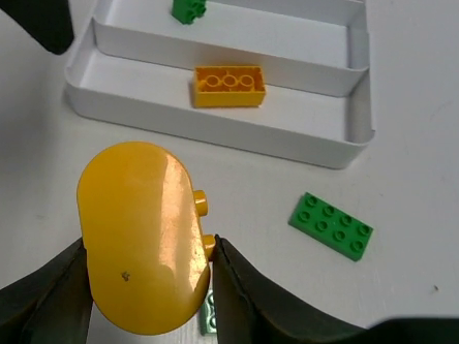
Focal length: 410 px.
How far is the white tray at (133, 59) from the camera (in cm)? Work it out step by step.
Actual span ≈ 26.7 cm
Opposite edges: (96, 9), (367, 65)
Span in the image = sqrt((367 - 96)^2 + (65 - 9)^2) = 277 px
Distance from the camera = focal length * actual span / span in the image = 410 * 26.7 / 277 = 39.5 cm
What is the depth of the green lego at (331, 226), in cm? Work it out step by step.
Actual span ≈ 6.4 cm
Opposite edges: (296, 207), (366, 246)
Span in the image = sqrt((366 - 296)^2 + (246 - 207)^2) = 80 px
Distance from the camera = focal length * actual span / span in the image = 410 * 6.4 / 80 = 32.8 cm
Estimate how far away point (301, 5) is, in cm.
42.8
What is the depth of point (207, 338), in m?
0.303
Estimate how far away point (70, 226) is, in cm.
33.1
